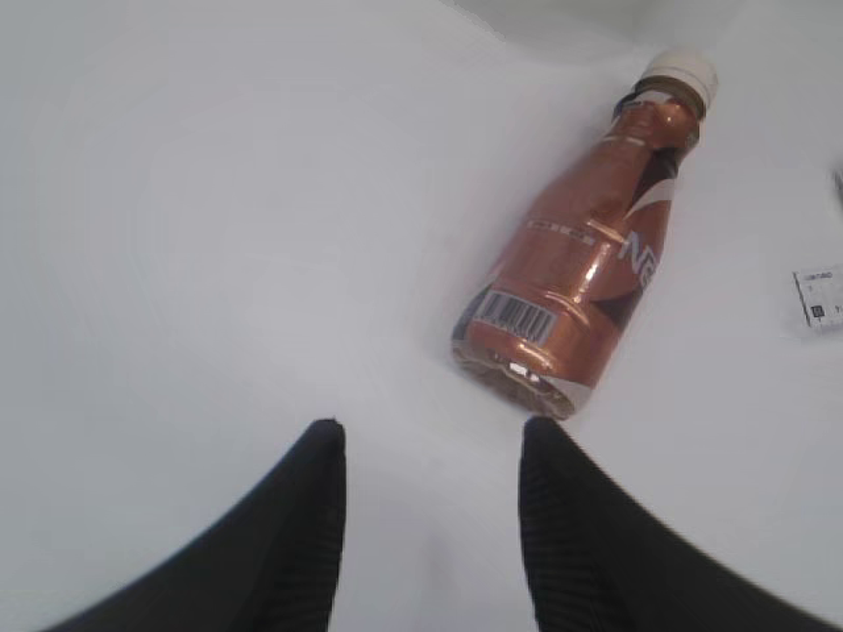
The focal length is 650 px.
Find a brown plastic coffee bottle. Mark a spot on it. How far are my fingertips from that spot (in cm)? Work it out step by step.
Where the fingertips would meet: at (434, 464), depth ≈ 12.0 cm
Brown plastic coffee bottle: at (536, 336), depth ≈ 22.6 cm
Ahead = object depth - fingertip depth = 22.6 - 12.0 = 10.6 cm
Right of the fingertips ≈ 3.8 cm
Down from the fingertips ≈ -1.7 cm
Straight-line distance = √(ahead² + right² + down²) = √(10.6² + 3.8² + (-1.7)²) = 11.4 cm
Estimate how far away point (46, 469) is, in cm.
26.0
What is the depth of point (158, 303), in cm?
27.9
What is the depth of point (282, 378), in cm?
27.3
